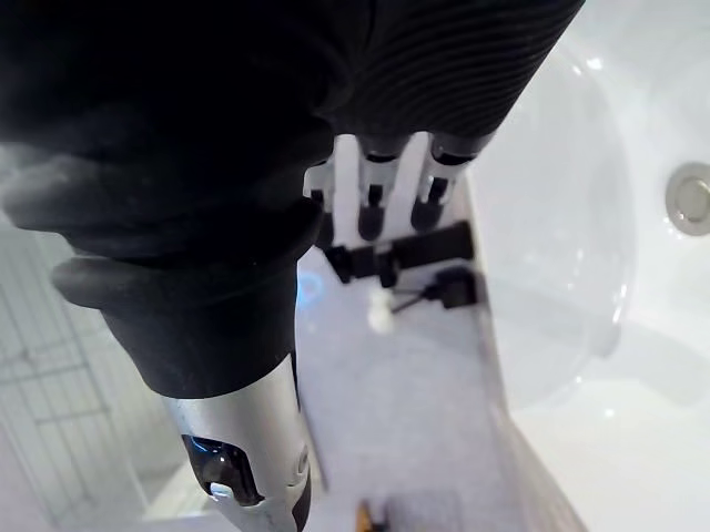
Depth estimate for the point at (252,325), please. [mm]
63 mm

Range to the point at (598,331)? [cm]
35.3 cm

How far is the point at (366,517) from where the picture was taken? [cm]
56.7 cm

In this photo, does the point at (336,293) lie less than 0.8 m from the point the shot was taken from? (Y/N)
Y

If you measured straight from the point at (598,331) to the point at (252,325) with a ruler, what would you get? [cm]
40.6 cm

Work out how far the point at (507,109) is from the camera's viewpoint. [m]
0.092 m

